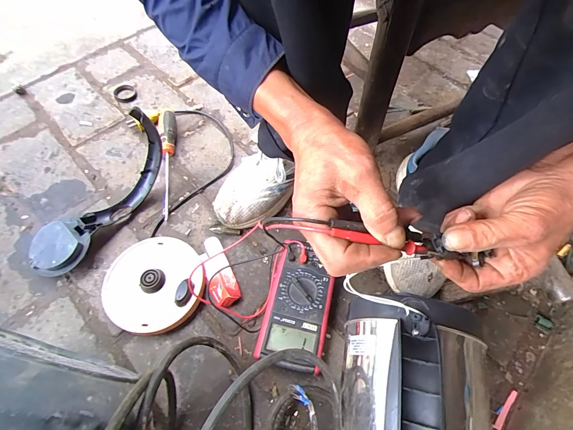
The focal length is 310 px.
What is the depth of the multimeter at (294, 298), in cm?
44.5
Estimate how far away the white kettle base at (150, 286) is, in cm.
45.4
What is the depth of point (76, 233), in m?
0.43
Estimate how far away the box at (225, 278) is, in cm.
47.0
